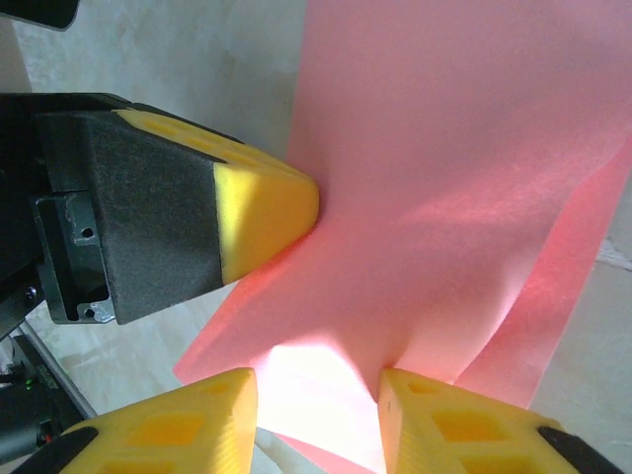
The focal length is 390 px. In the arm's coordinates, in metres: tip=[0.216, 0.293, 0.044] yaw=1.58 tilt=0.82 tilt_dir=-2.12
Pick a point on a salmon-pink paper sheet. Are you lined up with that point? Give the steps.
Salmon-pink paper sheet: at (455, 122)
Where the gripper would land if lowered vertically: (387, 354)
Offset right in the image ≈ 0.020 m
Offset up in the image ≈ 0.066 m
Image right, in the arm's axes = (cos(yaw), sin(yaw)) = (cos(1.58), sin(1.58)) = (-0.009, 1.000)
Image up, in the arm's axes = (-sin(yaw), cos(yaw)) = (-1.000, -0.009)
Move = offset right · image right + offset up · image up = 0.020 · (-0.009, 1.000) + 0.066 · (-1.000, -0.009) = (-0.066, 0.019) m
Goal = tip + move = (0.216, 0.293) + (-0.066, 0.019) = (0.150, 0.312) m
Length of the move = √((-0.066)² + 0.019²) = 0.069 m
Lined up (within 0.02 m)? 0.069 ≥ 0.02, so no
